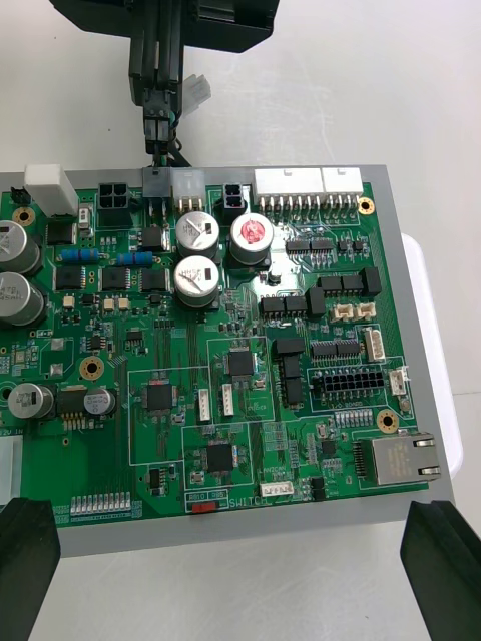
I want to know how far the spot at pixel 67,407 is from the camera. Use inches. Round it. Close to 6 in.
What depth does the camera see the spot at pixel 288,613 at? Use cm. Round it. That's 28 cm.
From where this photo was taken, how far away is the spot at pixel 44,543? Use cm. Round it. 9 cm from the camera.
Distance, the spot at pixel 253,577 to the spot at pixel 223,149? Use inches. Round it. Best guess: 14 in.
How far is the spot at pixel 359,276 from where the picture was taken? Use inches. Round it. It's about 7 in away.
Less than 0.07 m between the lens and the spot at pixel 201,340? No.
